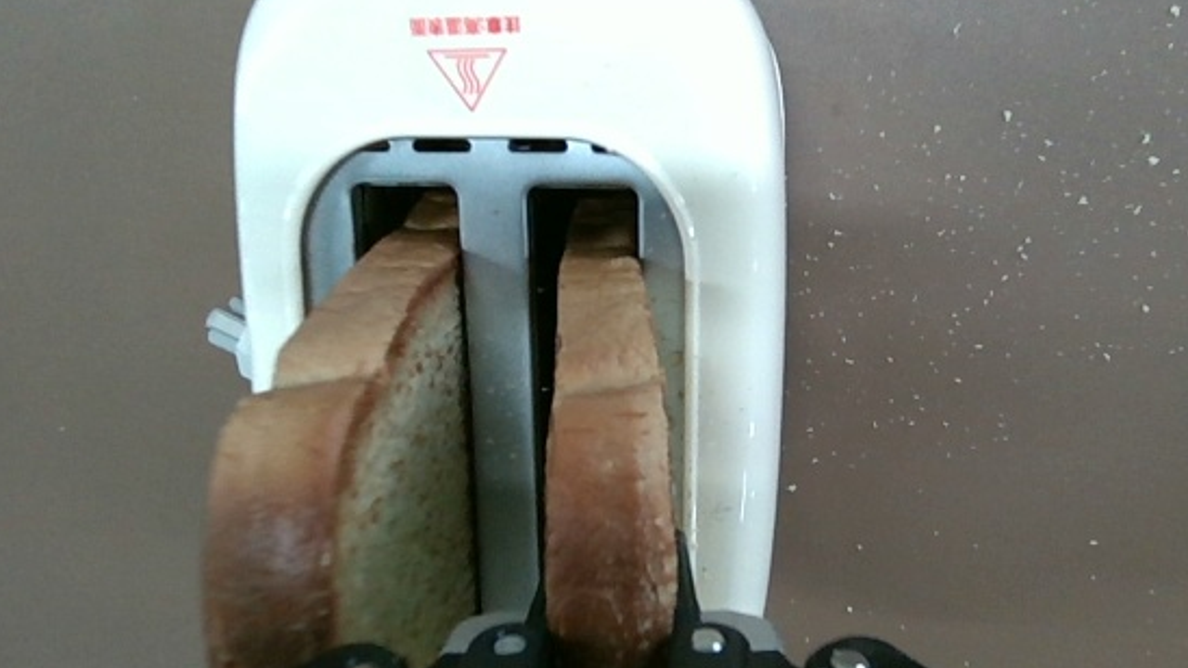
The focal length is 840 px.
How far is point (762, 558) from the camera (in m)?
0.204
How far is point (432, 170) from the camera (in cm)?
18.7
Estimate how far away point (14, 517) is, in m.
0.404
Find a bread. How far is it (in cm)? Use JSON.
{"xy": [612, 549], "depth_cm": 11.8}
